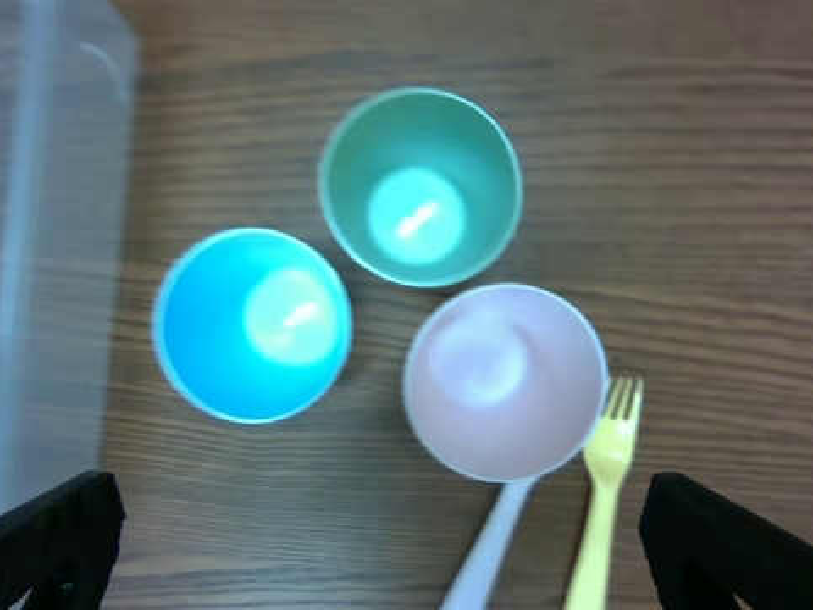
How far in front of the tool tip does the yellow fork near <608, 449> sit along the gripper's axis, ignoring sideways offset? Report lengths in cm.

roughly 15.4 centimeters

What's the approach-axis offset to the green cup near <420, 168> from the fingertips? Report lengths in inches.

roughly 8.7 inches

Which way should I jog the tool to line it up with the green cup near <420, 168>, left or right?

right

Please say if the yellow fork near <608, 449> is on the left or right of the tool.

right

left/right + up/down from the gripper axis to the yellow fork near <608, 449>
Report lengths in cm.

right 12.0 centimeters and down 11.4 centimeters

